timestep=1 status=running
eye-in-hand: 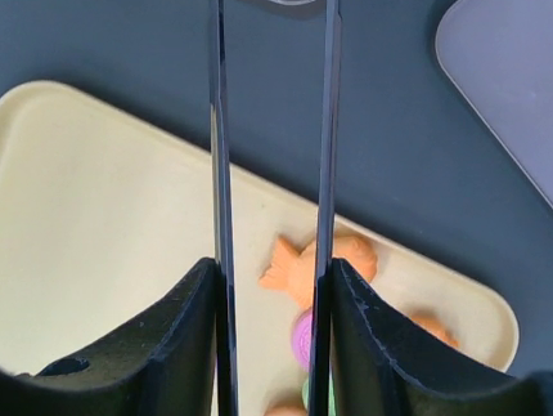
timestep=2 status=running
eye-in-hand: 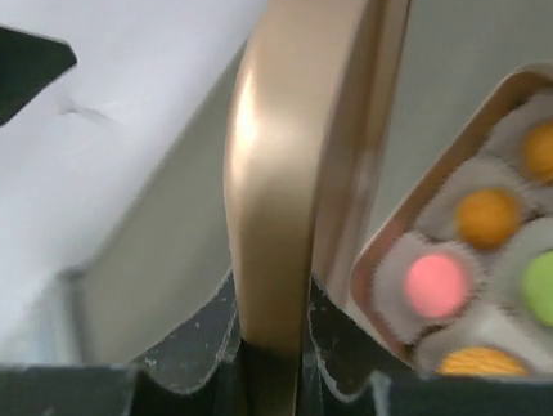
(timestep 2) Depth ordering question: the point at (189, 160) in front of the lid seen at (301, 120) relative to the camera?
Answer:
no
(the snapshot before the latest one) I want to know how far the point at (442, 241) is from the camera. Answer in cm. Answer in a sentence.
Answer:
That's 27.5cm.
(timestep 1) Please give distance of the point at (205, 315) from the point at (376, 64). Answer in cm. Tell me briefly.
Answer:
About 18.6cm.
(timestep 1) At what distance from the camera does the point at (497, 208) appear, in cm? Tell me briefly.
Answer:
Approximately 26.8cm.
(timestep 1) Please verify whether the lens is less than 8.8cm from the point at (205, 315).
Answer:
no
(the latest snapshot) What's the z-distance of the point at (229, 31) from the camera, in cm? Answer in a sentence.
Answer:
It's roughly 67.3cm from the lens.
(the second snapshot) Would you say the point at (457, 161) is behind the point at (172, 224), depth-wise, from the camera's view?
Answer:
no
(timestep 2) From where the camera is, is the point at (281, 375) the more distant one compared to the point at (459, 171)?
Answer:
no
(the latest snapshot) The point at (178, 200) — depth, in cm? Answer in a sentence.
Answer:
It's roughly 59.8cm from the lens.
